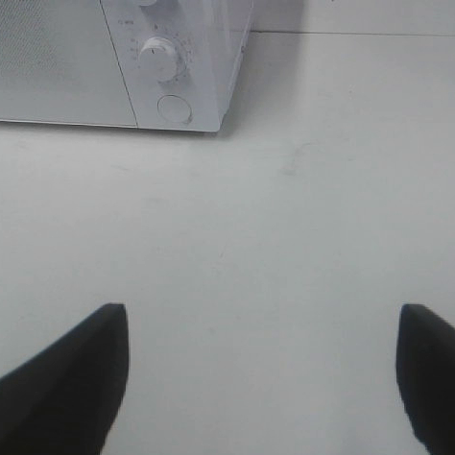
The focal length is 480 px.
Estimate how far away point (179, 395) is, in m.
0.35
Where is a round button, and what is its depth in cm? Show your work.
Position in the image: (173, 107)
Edges: (158, 109), (191, 109)
Apparent span = 191 - 158 = 33 px
Actual span ≈ 3.5 cm
Depth = focal length * actual span / apparent span = 480 * 3.5 / 33 = 50.9 cm
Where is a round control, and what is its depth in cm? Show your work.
Position in the image: (160, 59)
Edges: (153, 75), (173, 42)
Apparent span = sqrt((173 - 153)^2 + (75 - 42)^2) = 39 px
Actual span ≈ 3.6 cm
Depth = focal length * actual span / apparent span = 480 * 3.6 / 39 = 44.3 cm
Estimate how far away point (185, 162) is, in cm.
52.0
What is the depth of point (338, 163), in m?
0.51
